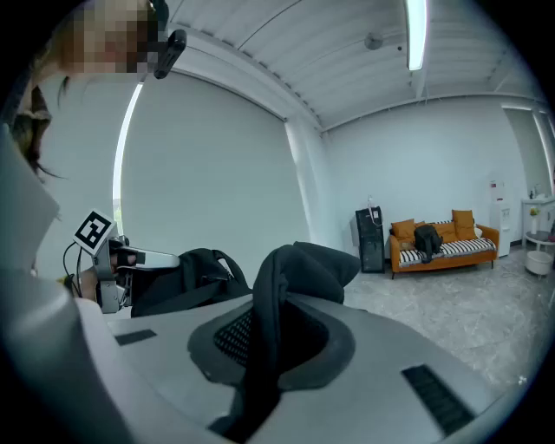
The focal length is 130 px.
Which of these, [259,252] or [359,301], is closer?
[259,252]

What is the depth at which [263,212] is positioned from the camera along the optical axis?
1091 mm

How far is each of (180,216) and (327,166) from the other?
2195 millimetres

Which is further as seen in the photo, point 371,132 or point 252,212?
point 371,132

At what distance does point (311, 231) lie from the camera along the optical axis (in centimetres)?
163.3

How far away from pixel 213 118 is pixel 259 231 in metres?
0.99

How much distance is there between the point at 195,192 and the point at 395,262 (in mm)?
2197

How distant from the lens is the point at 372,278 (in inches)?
62.17

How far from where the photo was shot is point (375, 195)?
1.82m

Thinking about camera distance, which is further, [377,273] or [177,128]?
[377,273]

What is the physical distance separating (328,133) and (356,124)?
1.813 ft

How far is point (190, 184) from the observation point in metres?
0.67

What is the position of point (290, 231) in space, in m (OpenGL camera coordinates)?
(0.128, -0.056, -1.343)

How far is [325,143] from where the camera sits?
2.17m

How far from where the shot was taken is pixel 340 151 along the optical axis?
204.6 cm

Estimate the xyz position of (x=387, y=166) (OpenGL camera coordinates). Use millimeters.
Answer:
(1743, 952, -1616)

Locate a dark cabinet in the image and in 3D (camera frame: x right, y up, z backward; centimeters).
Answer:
[368, 229], at (134.9, -5.3, -170.5)

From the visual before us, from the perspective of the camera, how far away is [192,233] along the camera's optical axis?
0.66 m
